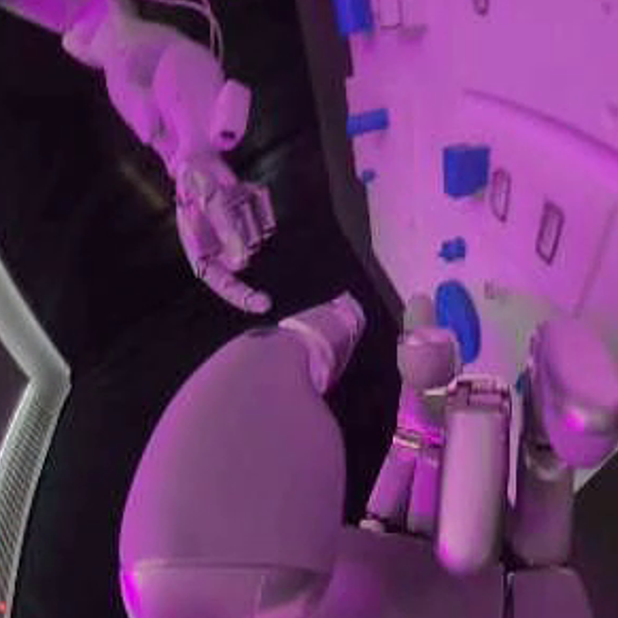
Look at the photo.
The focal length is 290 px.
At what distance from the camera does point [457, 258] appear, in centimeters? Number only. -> 20.2
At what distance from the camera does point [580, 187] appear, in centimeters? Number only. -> 8.3
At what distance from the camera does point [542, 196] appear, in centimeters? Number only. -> 10.5
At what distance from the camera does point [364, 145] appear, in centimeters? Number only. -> 34.3
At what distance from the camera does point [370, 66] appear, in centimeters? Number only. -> 25.8
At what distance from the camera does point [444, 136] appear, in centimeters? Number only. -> 17.7
